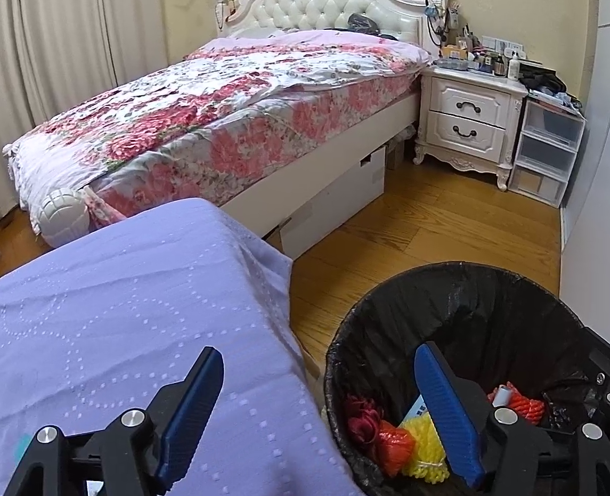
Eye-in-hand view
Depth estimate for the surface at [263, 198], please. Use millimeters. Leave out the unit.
879
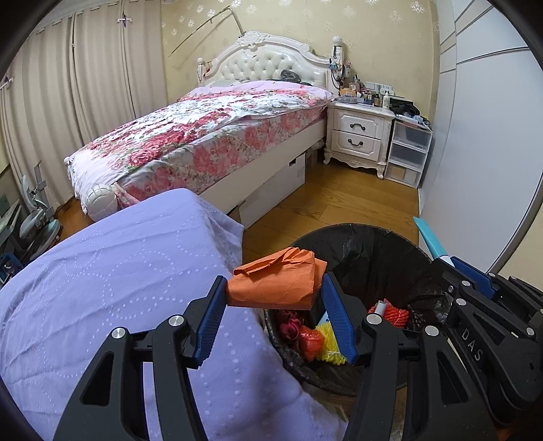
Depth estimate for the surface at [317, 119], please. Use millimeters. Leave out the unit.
1382
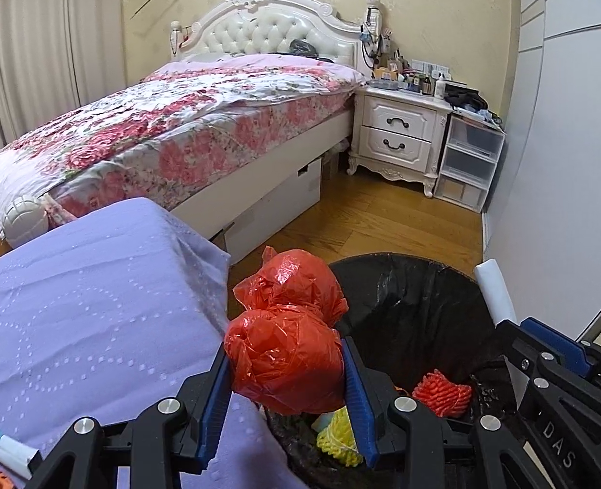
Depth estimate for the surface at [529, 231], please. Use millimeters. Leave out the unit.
695
